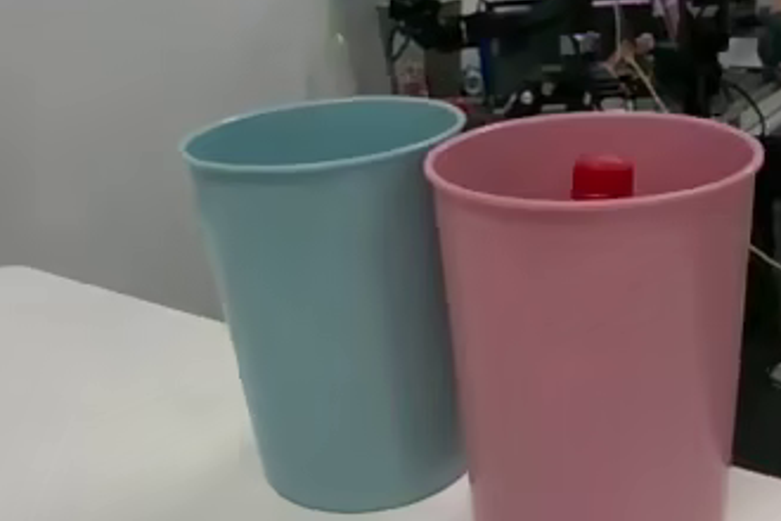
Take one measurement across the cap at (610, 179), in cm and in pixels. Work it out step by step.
Actual size ≈ 3.1 cm
Edge pixels: (571, 179), (633, 179)
Size in pixels = 633 - 571 = 62 px
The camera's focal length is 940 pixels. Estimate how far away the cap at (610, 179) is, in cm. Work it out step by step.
Depth = focal length · actual size / size in pixels = 940 · 3.1 / 62 = 47.0 cm
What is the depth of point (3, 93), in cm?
147.3
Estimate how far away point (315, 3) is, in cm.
196.8
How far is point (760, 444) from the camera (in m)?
2.102
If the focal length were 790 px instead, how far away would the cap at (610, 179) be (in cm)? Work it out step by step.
Depth = focal length · actual size / size in pixels = 790 · 3.1 / 62 = 39.5 cm
